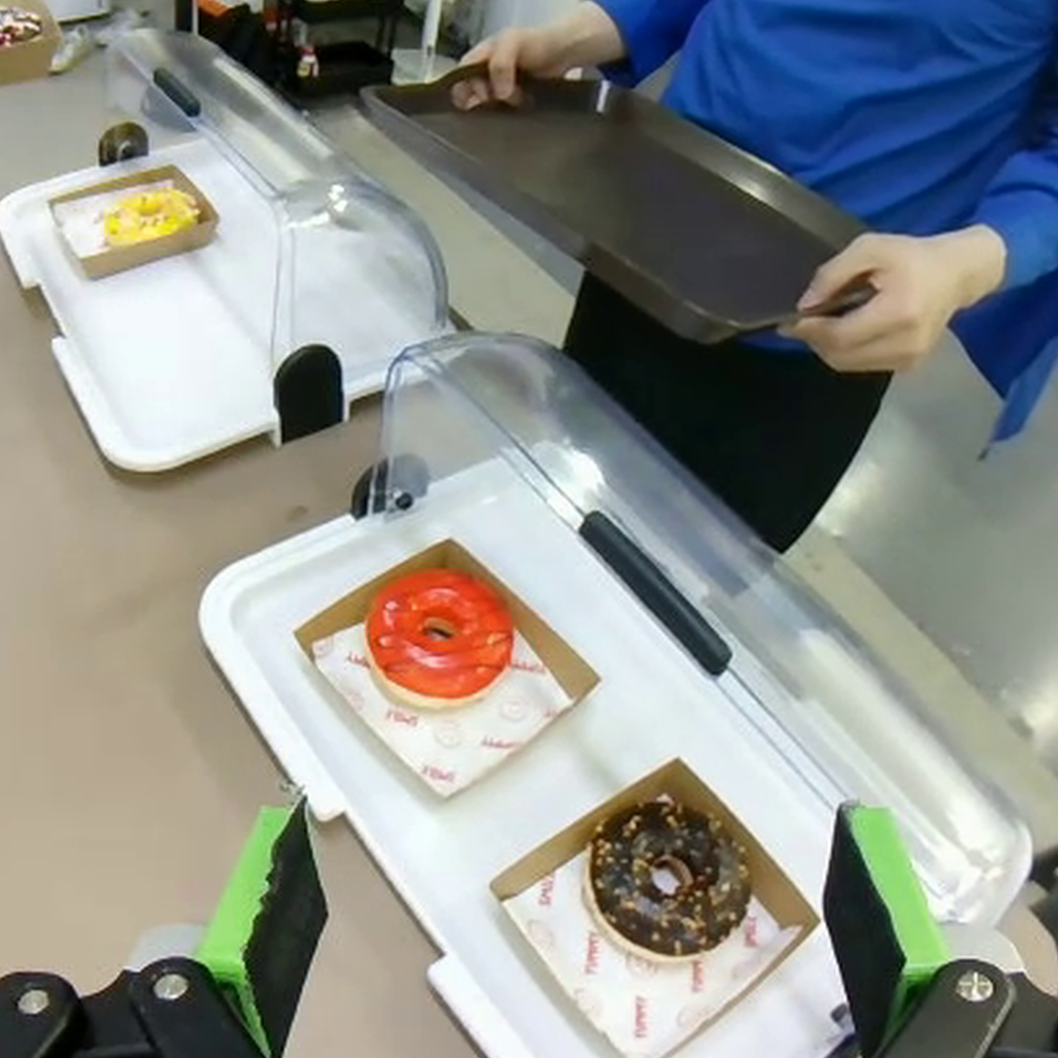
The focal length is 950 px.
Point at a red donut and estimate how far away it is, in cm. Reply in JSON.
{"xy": [439, 626], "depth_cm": 57.0}
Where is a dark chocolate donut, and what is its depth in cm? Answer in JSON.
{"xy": [652, 840], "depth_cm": 50.7}
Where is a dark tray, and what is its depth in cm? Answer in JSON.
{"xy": [689, 222], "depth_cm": 64.3}
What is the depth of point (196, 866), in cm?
48.0
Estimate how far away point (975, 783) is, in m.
0.401
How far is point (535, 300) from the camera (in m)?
2.360
